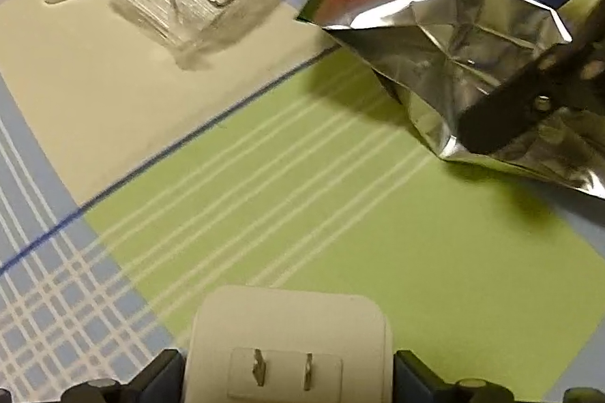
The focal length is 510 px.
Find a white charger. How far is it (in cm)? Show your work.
Position in the image: (286, 382)
Endpoints: (184, 383), (390, 400)
Apparent span = sqrt((390 - 184)^2 + (400 - 383)^2) = 207 px
Real span: about 5.5 cm
Distance = focal length * real span / apparent span = 510 * 5.5 / 207 = 13.6 cm
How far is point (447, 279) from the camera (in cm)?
18.2
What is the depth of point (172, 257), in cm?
18.4
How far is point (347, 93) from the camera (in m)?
0.222
